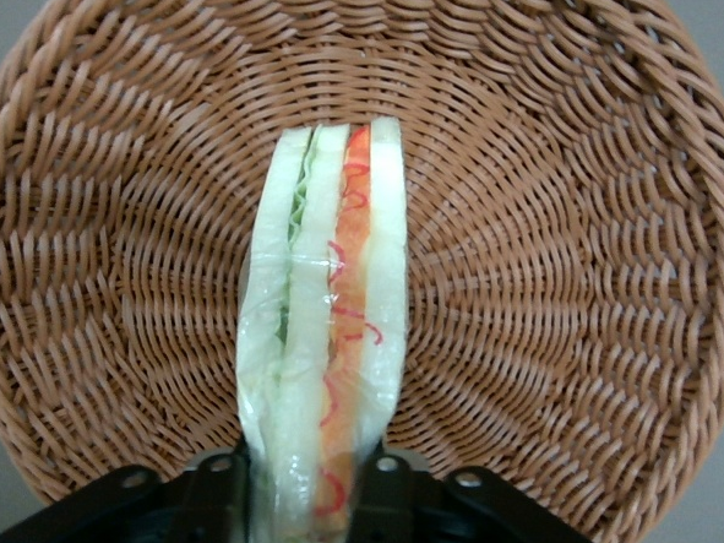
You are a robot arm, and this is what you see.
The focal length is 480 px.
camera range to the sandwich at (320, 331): 13.2 cm.
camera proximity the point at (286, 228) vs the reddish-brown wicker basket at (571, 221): The point at (286, 228).
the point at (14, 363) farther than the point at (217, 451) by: 6.2 cm.
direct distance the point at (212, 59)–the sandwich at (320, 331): 12.6 cm.
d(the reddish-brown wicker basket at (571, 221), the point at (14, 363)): 23.8 cm.
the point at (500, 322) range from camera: 21.2 cm.
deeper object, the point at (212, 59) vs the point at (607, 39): The point at (212, 59).
